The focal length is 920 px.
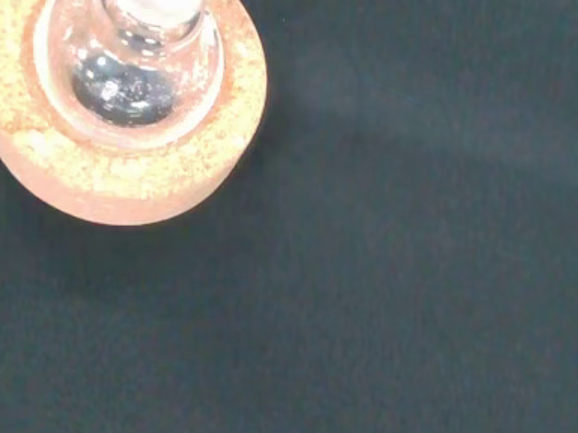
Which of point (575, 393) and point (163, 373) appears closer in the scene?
point (163, 373)

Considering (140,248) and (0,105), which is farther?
(140,248)

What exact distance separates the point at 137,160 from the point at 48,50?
37 mm

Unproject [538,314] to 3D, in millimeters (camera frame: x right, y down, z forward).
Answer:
(85, 34, 310)

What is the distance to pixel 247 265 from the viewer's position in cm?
28.8

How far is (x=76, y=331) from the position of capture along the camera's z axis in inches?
10.63

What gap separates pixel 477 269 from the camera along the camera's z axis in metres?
0.308

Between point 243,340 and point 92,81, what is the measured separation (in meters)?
0.089

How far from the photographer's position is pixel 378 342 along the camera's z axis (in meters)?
0.293

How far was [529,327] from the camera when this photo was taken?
30.8 cm

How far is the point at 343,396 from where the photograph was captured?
28.6 cm

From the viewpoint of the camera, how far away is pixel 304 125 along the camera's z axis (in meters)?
0.304

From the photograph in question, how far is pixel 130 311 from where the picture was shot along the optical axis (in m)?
0.275

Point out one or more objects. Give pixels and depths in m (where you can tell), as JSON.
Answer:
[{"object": "flask", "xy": [131, 77], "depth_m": 0.248}, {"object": "cork ring", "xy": [35, 151]}]

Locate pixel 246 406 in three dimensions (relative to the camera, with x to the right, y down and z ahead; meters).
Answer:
(-0.013, 0.058, 0.277)

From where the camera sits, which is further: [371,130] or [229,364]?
[371,130]

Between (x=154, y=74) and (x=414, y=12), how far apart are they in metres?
0.116

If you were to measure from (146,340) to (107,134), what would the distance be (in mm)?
62
